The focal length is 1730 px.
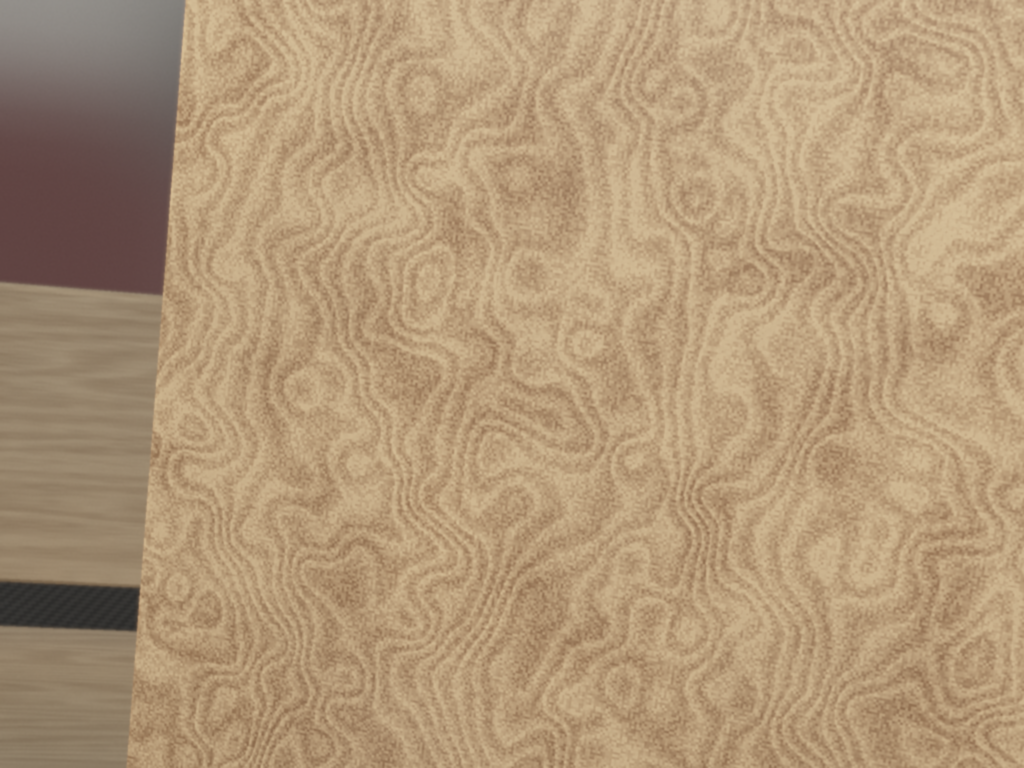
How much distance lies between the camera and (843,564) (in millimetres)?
290

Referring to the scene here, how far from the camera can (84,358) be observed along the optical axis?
189.6 centimetres

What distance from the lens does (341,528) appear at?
313 millimetres

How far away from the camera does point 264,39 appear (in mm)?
303

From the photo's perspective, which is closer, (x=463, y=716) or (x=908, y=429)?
(x=908, y=429)

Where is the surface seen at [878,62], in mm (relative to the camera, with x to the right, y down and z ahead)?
(59, -51, 277)

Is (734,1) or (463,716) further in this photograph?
(463,716)

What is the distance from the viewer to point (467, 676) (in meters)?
0.31

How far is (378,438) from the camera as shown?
0.31 m

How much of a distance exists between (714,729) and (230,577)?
3.64 inches

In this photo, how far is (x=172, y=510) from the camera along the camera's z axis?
0.32m

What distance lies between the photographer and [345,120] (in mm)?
301

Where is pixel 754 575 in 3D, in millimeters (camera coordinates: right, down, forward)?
(41, 33, 294)

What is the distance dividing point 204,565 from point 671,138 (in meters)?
0.12

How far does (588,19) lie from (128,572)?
1.75 meters

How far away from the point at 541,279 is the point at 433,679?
0.247 ft

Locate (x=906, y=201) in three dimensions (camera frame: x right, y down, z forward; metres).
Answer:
(0.063, -0.029, 0.279)

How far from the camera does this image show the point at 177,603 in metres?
0.32

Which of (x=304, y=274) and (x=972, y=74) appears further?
(x=304, y=274)

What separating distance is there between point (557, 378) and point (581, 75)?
5.1 cm
